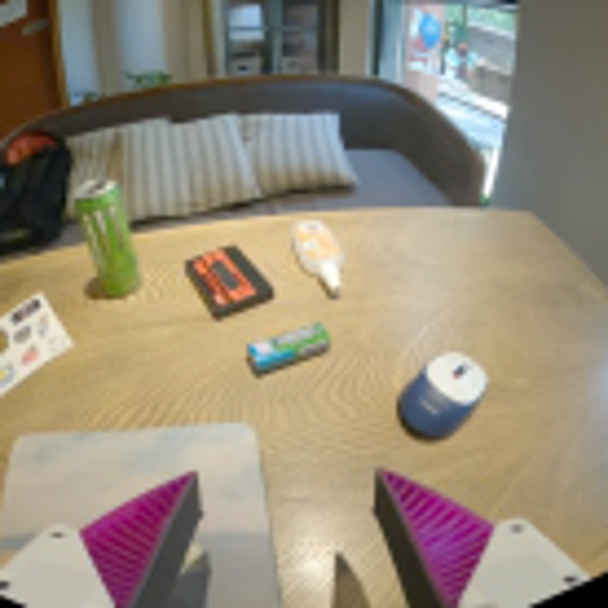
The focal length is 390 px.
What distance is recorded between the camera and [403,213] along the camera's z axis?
0.636 metres

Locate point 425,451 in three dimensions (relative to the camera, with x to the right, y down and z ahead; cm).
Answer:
(11.0, 12.9, 31.4)

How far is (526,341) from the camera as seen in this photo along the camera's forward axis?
417 mm

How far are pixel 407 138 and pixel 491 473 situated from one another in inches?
51.51

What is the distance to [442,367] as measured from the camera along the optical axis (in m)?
0.333

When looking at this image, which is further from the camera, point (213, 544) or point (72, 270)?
point (72, 270)

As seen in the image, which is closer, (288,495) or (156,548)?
(156,548)

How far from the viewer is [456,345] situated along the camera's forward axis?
411 millimetres

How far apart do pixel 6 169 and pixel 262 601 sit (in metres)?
1.578

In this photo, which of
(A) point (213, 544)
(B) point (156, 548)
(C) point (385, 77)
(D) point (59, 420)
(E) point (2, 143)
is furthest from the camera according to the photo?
(C) point (385, 77)

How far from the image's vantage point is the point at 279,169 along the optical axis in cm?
113.2

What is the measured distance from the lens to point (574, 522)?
244 millimetres

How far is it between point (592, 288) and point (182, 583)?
0.686 metres

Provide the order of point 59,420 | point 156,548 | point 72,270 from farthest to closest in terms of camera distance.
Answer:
point 72,270
point 59,420
point 156,548

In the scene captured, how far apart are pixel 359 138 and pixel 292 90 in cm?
31.0

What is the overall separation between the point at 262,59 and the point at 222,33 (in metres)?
0.335

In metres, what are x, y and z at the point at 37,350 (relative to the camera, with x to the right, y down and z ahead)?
(-0.327, 0.052, 0.390)

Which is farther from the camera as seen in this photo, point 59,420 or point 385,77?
point 385,77

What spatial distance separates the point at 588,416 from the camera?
1.087 feet

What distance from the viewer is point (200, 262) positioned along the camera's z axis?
495 mm

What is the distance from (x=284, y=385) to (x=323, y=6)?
265.8 cm

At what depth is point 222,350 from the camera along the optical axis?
15.79 inches

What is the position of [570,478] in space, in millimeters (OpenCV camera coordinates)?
(268, 163, 279)
